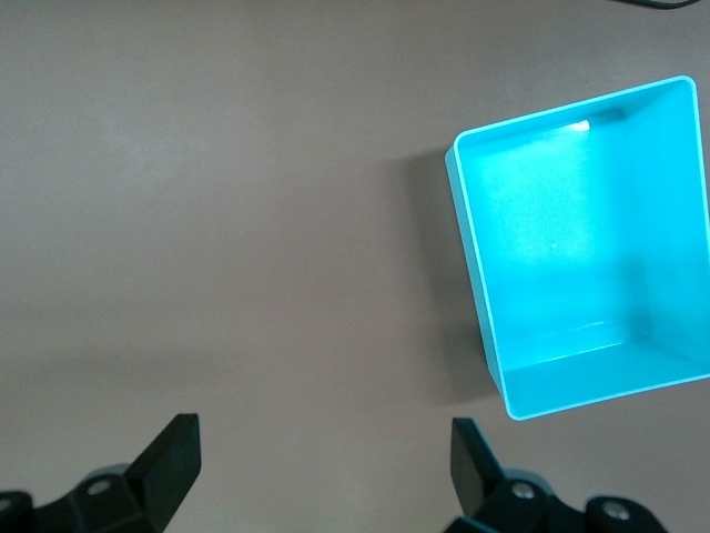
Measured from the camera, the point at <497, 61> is 19.8 inches away.
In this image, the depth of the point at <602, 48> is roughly 19.7 inches.
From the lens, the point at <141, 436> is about 23.1 inches away.
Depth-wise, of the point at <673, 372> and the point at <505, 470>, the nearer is the point at <673, 372>.
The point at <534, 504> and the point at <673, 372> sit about 19.2 inches from each other.
